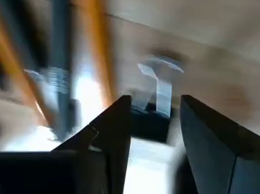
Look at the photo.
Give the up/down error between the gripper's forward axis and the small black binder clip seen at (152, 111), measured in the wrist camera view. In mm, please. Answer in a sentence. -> Viewed through the wrist-mounted camera, the small black binder clip seen at (152, 111) is displaced vertically from the gripper's boresight by 17 millimetres down.
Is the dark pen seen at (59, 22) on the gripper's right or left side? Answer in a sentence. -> Relative to the end effector, the dark pen seen at (59, 22) falls on the left.
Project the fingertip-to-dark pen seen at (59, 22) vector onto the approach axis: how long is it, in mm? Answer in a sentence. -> The approach-axis offset between the TCP and the dark pen seen at (59, 22) is 9 millimetres.
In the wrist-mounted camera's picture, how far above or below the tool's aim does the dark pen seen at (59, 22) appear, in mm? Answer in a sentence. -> To bring the jaws onto the dark pen seen at (59, 22) vertically in the wrist view, the gripper should travel 38 millimetres up.
